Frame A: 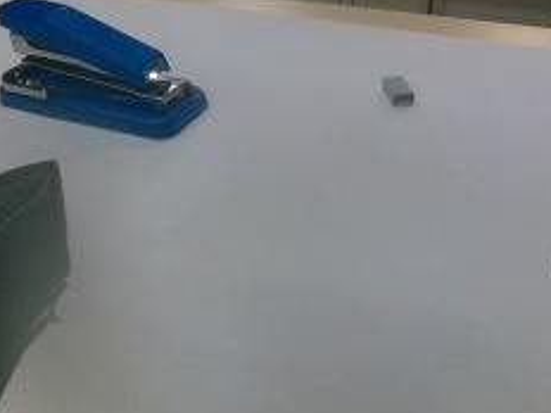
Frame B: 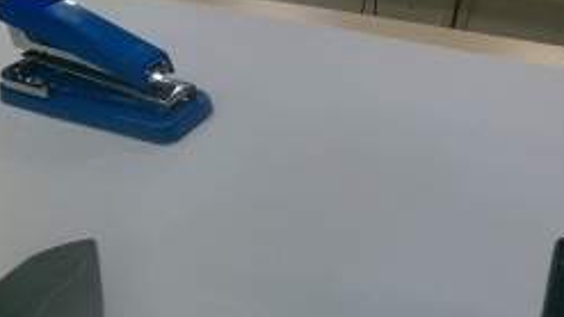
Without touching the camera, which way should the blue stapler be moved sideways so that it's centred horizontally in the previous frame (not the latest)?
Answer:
right
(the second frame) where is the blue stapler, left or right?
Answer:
left
